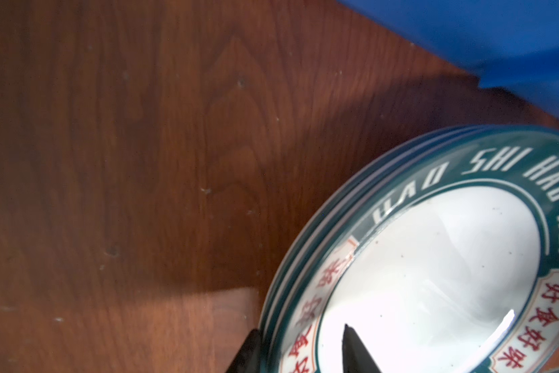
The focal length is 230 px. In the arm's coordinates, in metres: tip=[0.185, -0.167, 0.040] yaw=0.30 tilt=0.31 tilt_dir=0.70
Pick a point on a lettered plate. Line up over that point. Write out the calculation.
Lettered plate: at (453, 259)
Spot straight below the gripper: (301, 337)
Offset right in the picture ≈ 0.093 m
Offset up in the picture ≈ 0.012 m
Picture right, in the arm's axes = (cos(yaw), sin(yaw)) = (cos(0.30), sin(0.30)) = (0.955, 0.296)
Picture up, in the arm's axes = (-sin(yaw), cos(yaw)) = (-0.296, 0.955)
Move = offset right × picture right + offset up × picture up = 0.093 × (0.955, 0.296) + 0.012 × (-0.296, 0.955) = (0.085, 0.039) m
Goal = tip + move = (0.185, -0.167) + (0.085, 0.039) = (0.270, -0.128) m
Distance to move = √(0.085² + 0.039²) = 0.094 m
Lined up to begin with (within 0.02 m)? 0.094 ≥ 0.02, so no
